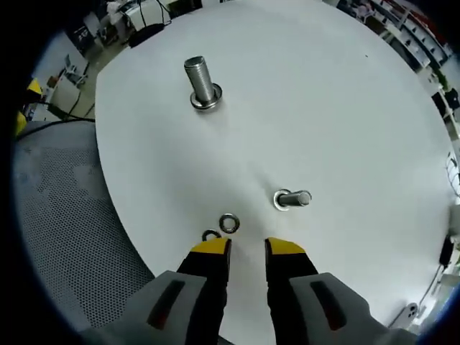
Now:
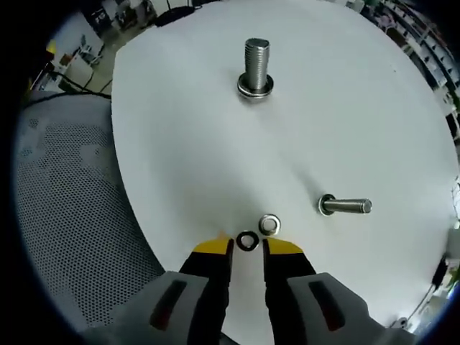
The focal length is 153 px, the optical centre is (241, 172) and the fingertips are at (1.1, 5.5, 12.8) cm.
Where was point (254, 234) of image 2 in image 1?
[216, 233]
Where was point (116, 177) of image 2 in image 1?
[106, 192]
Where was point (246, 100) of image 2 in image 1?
[200, 112]
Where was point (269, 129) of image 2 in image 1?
[222, 134]
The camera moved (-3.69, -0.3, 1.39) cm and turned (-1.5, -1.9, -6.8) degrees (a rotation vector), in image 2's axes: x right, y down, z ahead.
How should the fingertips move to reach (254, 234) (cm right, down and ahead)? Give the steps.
Same point in image 1: (216, 233)
Lens distortion: too large to triangulate
Depth by eye ≈ 12.4 cm
Right of the camera ≈ 1.1 cm
Down from the camera ≈ 5.4 cm
From the fingertips = (right, down, depth) − fingertips = (1.1, 5.4, 12.4) − (1.1, 5.5, 12.8) = (0.0, -0.1, -0.4) cm
Between the fingers? yes
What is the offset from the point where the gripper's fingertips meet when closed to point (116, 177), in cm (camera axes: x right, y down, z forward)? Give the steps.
Same point in image 1: (106, 192)
Lens distortion: too large to triangulate
Depth by eye ≈ 14.7 cm
Right of the camera ≈ -16.0 cm
Down from the camera ≈ 0.6 cm
From the fingertips = (right, down, depth) − fingertips = (-16.0, 0.6, 14.7) − (1.1, 5.5, 12.8) = (-17.1, -4.9, 1.9) cm
Between the fingers? no
